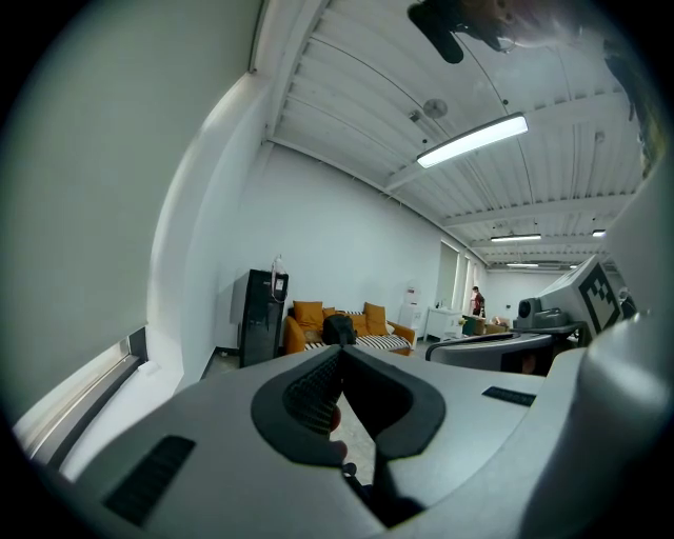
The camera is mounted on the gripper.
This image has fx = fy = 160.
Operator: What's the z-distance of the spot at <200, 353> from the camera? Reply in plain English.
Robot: Looking through the camera, the spot at <200, 353> is about 0.94 m away.
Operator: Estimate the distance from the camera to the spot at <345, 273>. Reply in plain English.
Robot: The estimated depth of the spot at <345, 273> from the camera is 2.20 m.
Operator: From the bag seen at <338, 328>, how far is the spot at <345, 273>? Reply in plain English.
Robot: Going straight from the bag seen at <338, 328> to the spot at <345, 273> covers 0.87 m.
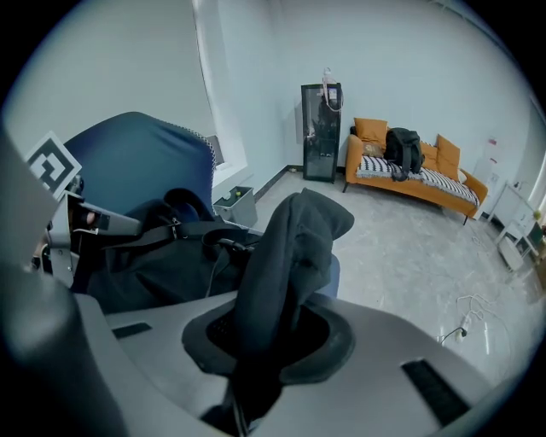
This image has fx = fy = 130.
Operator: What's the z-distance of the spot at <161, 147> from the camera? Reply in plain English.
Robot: Looking through the camera, the spot at <161, 147> is about 0.22 m away.
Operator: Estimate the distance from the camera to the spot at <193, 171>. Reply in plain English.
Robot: The estimated depth of the spot at <193, 171> from the camera is 0.28 m.
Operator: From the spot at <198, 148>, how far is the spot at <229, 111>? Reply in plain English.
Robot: Going straight from the spot at <198, 148> to the spot at <229, 111> covers 0.76 m.
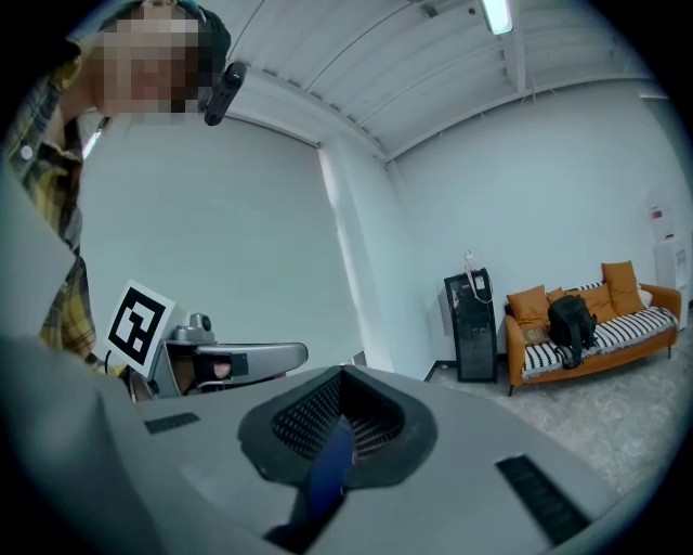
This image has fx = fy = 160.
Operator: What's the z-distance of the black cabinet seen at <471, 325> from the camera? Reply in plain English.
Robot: Looking through the camera, the black cabinet seen at <471, 325> is about 1.18 m away.
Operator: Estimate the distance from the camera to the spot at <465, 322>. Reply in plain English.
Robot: The estimated depth of the spot at <465, 322> from the camera is 1.22 m.
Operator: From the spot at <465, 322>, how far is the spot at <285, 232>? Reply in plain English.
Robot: Going straight from the spot at <465, 322> to the spot at <285, 232> covers 1.57 m.
